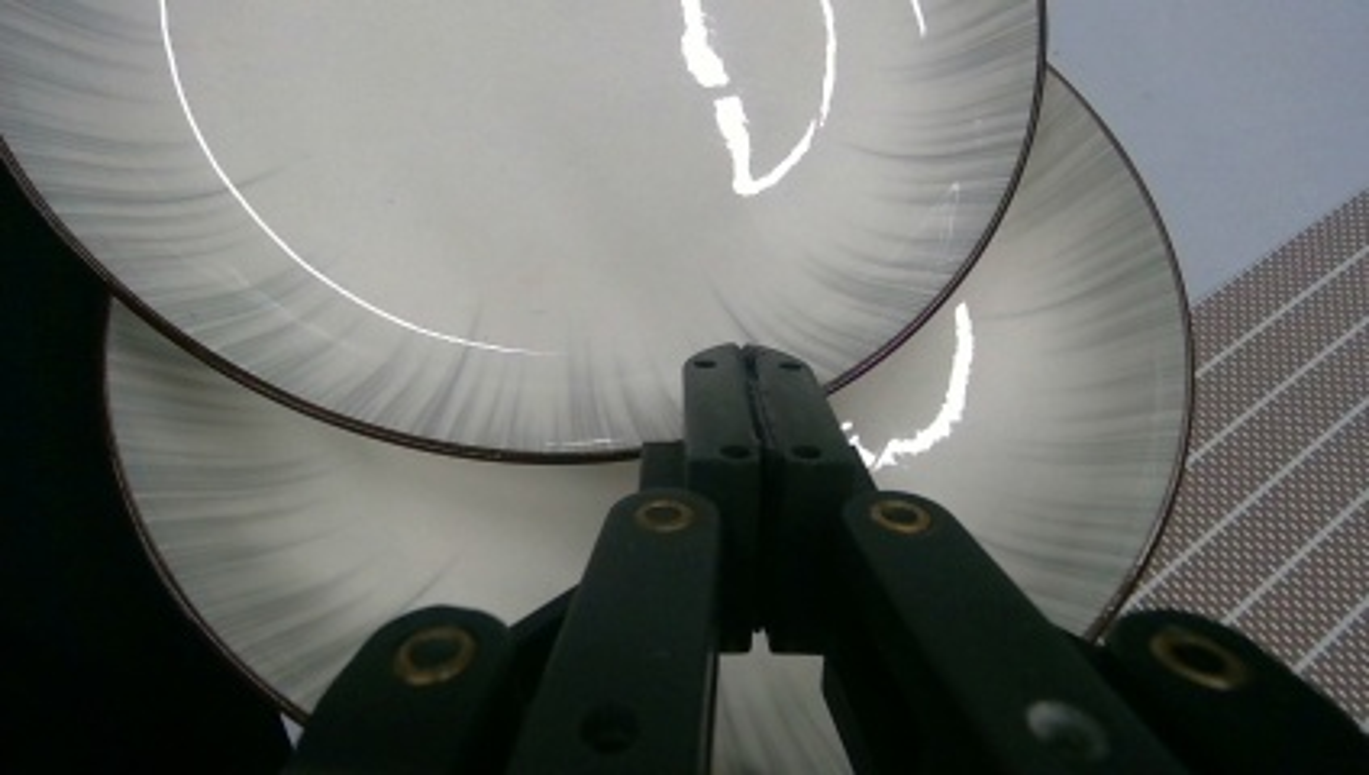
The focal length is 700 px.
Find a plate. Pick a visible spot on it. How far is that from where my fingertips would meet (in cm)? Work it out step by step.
Where the fingertips would meet: at (738, 441), depth ≈ 11.2 cm
Plate: at (443, 205), depth ≈ 15.6 cm
Ahead = object depth - fingertip depth = 15.6 - 11.2 = 4.4 cm
Right of the fingertips ≈ -6.2 cm
Down from the fingertips ≈ -4.9 cm
Straight-line distance = √(ahead² + right² + down²) = √(4.4² + (-6.2)² + (-4.9)²) = 9.0 cm
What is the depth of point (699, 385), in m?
0.097
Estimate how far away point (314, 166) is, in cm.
14.8
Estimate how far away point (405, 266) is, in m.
0.147
